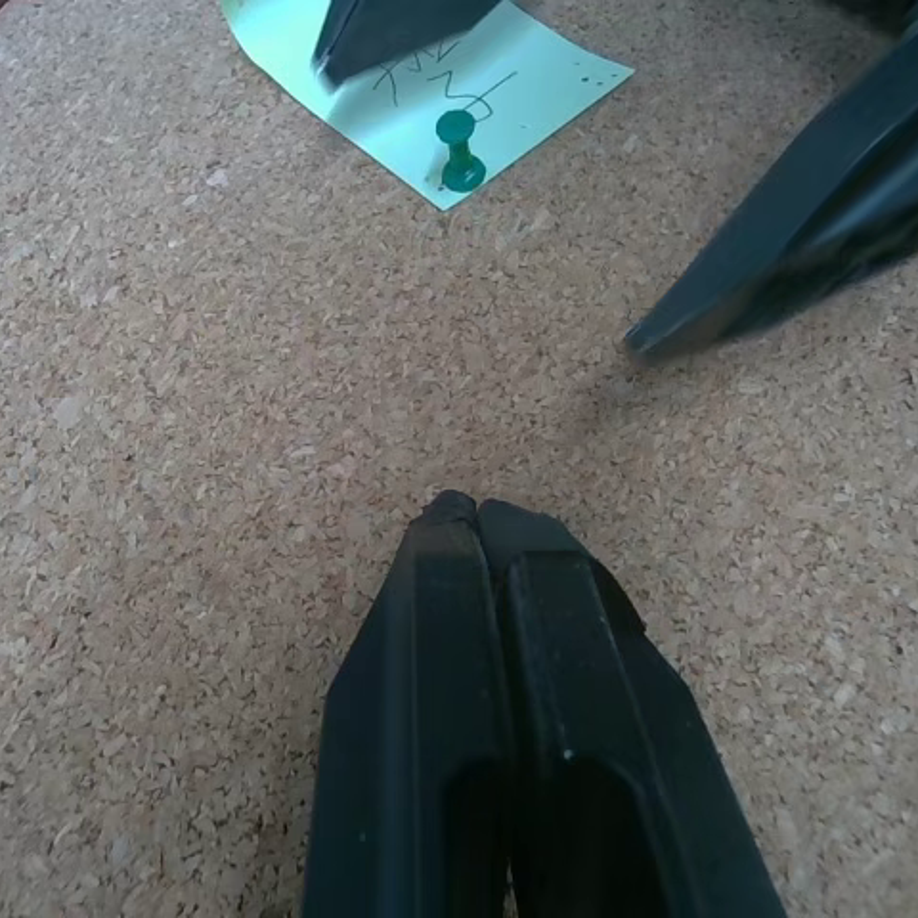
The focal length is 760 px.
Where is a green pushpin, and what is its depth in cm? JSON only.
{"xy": [463, 173], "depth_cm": 13.5}
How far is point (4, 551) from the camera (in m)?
0.11
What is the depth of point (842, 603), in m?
0.10
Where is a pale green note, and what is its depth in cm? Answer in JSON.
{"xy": [511, 71], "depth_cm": 15.0}
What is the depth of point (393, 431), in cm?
11.5
